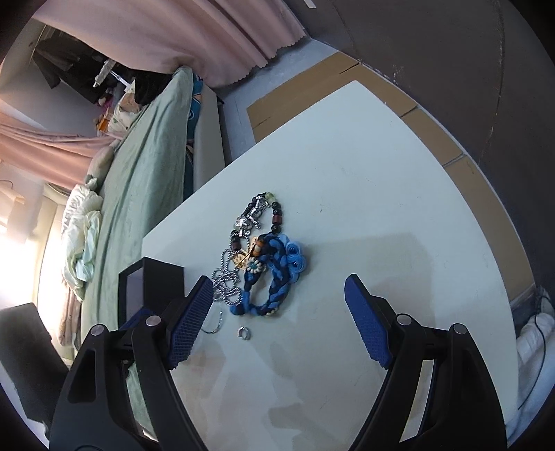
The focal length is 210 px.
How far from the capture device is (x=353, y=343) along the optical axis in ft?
0.415

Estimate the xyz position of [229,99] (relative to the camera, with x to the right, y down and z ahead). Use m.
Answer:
(-0.359, -0.916, 1.372)

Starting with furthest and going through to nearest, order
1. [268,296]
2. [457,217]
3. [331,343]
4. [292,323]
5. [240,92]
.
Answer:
[240,92] → [268,296] → [292,323] → [331,343] → [457,217]

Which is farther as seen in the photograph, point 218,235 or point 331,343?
point 218,235

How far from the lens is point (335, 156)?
18.3cm

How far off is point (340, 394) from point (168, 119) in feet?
2.884

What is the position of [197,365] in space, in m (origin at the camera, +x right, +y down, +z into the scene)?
(-0.094, 0.167, 0.194)

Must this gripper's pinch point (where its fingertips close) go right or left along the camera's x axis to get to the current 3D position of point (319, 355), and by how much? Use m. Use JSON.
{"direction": "right", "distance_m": 0.030}

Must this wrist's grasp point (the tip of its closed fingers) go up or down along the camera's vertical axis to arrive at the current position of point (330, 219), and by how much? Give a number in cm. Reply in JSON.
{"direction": "up", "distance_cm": 3.9}

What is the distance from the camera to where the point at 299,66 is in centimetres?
105.8

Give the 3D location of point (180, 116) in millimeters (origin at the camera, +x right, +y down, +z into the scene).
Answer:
(-406, -443, 746)

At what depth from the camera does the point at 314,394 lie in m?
0.124

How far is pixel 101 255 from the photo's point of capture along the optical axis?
0.607 metres

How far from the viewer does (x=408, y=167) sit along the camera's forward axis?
0.462 ft

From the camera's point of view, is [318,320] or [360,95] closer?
[318,320]

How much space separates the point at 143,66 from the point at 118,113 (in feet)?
2.022

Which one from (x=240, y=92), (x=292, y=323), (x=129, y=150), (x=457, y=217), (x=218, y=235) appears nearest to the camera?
(x=457, y=217)

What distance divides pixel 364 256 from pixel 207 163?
73.6cm

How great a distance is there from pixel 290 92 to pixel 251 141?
35.8 cm

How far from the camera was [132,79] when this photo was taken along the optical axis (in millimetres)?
1152

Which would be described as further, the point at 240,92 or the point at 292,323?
the point at 240,92

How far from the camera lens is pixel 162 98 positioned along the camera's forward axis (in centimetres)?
85.6

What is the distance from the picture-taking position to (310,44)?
1.100 m

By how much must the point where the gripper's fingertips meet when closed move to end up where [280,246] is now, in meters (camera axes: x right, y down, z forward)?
(0.000, -0.018, 0.034)

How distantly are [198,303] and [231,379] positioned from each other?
5.39 inches

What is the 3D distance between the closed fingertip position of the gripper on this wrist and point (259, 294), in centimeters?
6.4

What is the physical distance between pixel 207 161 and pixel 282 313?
73.3cm
